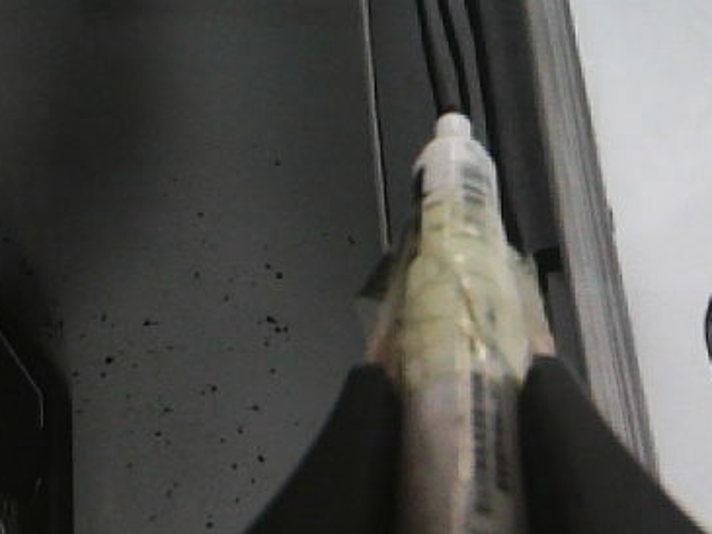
What is the depth value of point (287,507)? Measure in mm. Roughly is fine. Format: JSON
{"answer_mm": 86}

Along the viewing direction, how far away is point (457,283)? Measure in mm. Roughly is fine. Format: JSON
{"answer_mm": 125}

Compared with point (424,2), is point (254,271) farther from the camera? Format: JSON
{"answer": true}

Straight-line distance, point (211,18) to point (123,279)? Measure in mm. Roughly is fine. Format: JSON
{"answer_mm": 376}

Estimate the real-world distance between point (287,507) and point (55,414). Measure in mm. Roughly is fine. Format: JSON
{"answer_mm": 1044}

